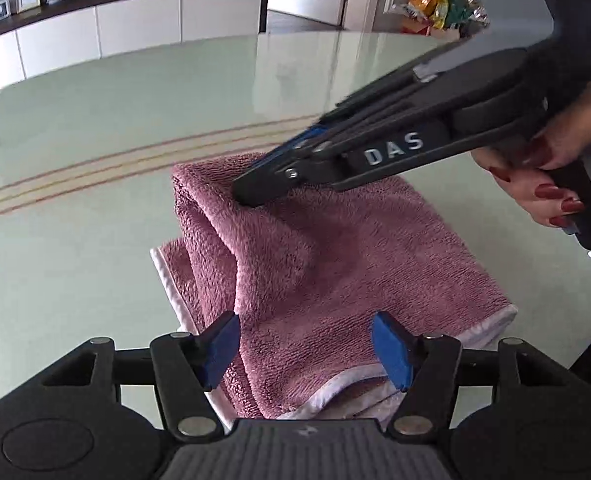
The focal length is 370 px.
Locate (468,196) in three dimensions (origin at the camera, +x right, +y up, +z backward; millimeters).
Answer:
(163, 41, -322)

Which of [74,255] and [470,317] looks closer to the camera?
[470,317]

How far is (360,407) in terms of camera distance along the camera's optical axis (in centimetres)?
13.8

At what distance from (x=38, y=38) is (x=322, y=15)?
1913 mm

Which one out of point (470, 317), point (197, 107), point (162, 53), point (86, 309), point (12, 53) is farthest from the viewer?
point (12, 53)

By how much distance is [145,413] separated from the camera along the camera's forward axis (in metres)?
0.171

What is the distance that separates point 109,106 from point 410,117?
387 mm

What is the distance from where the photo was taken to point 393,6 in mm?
2034

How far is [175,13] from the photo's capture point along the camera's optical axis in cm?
130.2

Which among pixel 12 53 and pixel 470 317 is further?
pixel 12 53

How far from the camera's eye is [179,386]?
7.5 cm

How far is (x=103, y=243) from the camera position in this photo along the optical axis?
0.244m

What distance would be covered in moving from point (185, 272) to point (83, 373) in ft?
0.451

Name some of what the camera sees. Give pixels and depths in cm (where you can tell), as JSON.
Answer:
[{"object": "pink towel", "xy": [328, 266]}, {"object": "tabletop", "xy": [58, 197], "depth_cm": 27.1}]

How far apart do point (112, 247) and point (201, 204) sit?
4.13 inches

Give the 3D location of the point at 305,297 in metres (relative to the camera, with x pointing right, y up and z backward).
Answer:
(0.005, -0.026, -0.164)

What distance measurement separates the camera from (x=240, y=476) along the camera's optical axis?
0.050 m

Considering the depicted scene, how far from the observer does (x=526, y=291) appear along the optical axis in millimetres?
252
